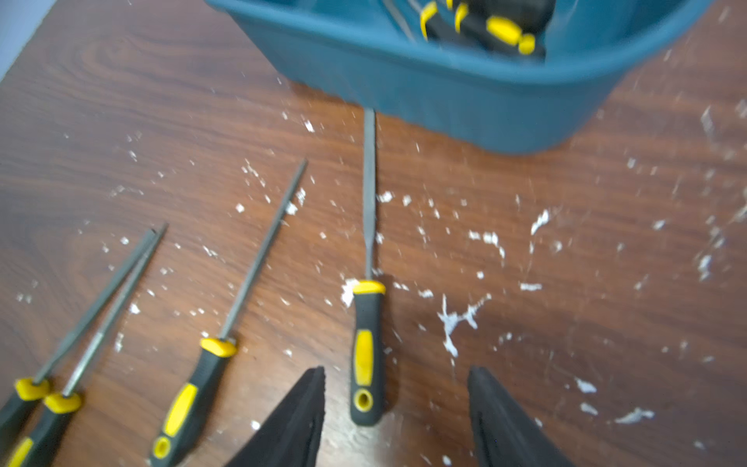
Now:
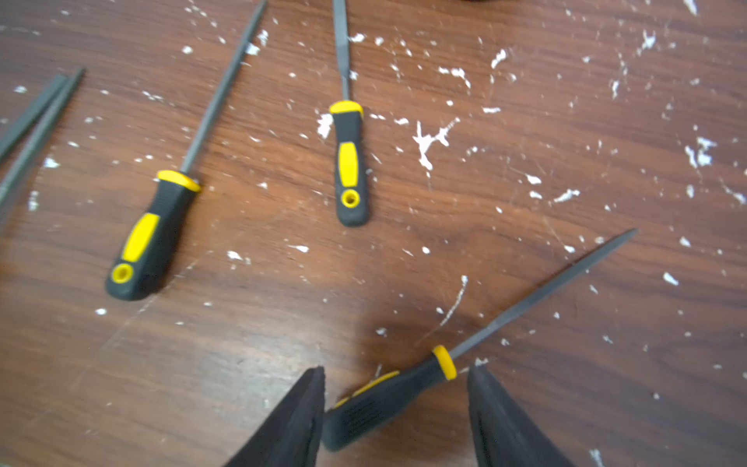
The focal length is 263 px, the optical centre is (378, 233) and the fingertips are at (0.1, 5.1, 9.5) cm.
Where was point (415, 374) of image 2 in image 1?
out of view
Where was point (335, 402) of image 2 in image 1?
out of view
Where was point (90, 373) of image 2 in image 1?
out of view
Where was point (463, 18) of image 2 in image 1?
[498, 173]
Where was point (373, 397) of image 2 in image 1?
out of view
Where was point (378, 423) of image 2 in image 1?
out of view
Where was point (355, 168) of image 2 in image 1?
[370, 363]
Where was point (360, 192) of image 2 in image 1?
[374, 392]
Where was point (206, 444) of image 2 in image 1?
out of view
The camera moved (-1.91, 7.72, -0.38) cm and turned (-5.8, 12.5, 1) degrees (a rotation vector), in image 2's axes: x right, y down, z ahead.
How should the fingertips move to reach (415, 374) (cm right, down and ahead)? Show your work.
In image 1: out of view, so can't triangulate
Depth by eye ~ 11.8 cm
Right of the camera ~ 1.6 cm
Down from the camera ~ 5.9 cm
Offset = (right, down, depth) - fingertips = (1.6, 5.9, 11.8) - (0.1, 5.1, 9.5) = (1.5, 0.8, 2.3) cm
Between the fingers? no
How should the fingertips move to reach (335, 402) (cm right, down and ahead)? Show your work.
In image 1: out of view, so can't triangulate
Depth by eye ~ 12.5 cm
Right of the camera ~ -2.1 cm
Down from the camera ~ 7.5 cm
Offset = (right, down, depth) - fingertips = (-2.1, 7.5, 12.5) - (0.1, 5.1, 9.5) = (-2.2, 2.4, 3.0) cm
Between the fingers? no
